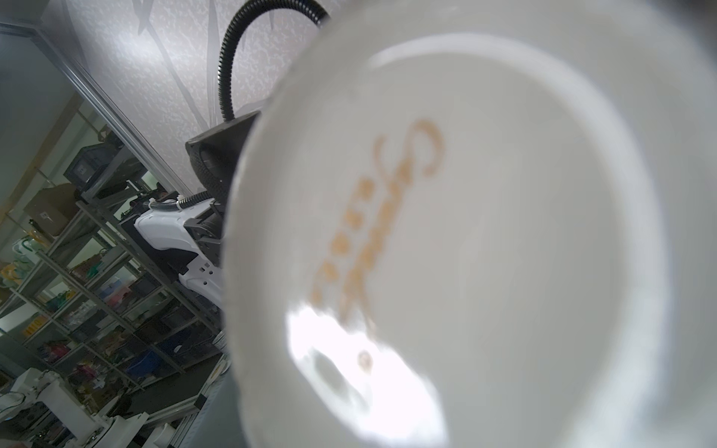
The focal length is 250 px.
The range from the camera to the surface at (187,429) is sixty-seven centimetres.
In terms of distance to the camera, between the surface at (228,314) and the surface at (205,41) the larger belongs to the surface at (205,41).
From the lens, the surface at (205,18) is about fifty-four centimetres away.
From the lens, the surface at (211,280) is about forty centimetres away.
